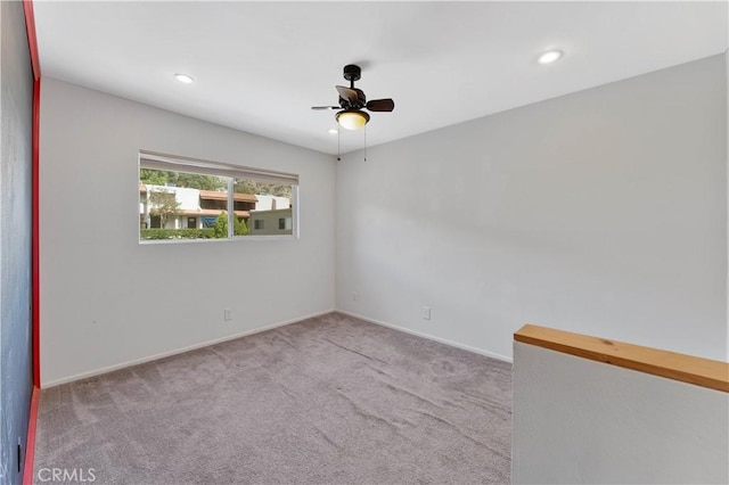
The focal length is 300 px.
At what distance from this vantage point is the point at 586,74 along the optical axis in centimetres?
225

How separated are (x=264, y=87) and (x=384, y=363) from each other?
2.69 metres

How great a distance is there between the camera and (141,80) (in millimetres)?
2365

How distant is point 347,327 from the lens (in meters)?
3.98

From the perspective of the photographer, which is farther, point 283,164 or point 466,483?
point 283,164

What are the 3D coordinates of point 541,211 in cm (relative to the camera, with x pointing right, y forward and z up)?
(161, 274, 28)

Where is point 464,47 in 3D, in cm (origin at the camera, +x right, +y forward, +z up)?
(64, 192, 125)

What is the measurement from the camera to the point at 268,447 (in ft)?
5.98

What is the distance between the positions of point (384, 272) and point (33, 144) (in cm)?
349

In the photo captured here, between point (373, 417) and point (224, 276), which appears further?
point (224, 276)

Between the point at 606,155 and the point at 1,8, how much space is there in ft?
11.5

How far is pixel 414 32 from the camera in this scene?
1792 mm

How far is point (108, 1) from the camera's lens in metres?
1.55

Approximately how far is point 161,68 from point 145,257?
1689 millimetres

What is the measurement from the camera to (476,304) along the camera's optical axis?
10.5ft

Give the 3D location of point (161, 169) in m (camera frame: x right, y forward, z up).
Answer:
(-2.02, 3.00, 0.73)

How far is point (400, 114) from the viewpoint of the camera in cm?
302

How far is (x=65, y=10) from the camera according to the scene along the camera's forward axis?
1.62 meters

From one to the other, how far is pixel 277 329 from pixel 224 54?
9.92 feet

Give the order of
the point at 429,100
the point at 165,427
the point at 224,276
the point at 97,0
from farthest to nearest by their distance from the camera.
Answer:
the point at 224,276 > the point at 429,100 > the point at 165,427 > the point at 97,0

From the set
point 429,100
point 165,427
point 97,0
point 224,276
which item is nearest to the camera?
point 97,0

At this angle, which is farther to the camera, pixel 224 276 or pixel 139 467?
pixel 224 276

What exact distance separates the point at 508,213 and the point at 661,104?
1.28 metres
